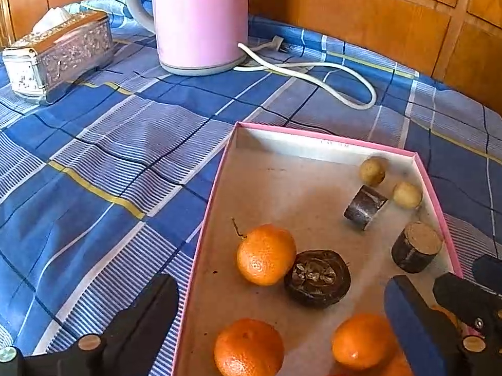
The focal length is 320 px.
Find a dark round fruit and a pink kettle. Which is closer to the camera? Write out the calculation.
Dark round fruit: pixel (318, 279), depth ≈ 19.4 cm
Pink kettle: pixel (199, 22), depth ≈ 37.5 cm
Comparison: 19.4 < 37.5
Closer to the camera: dark round fruit
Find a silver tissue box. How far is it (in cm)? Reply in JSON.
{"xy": [44, 64], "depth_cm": 32.6}
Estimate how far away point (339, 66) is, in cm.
48.5
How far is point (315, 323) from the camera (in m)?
0.194
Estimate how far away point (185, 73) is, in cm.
42.1
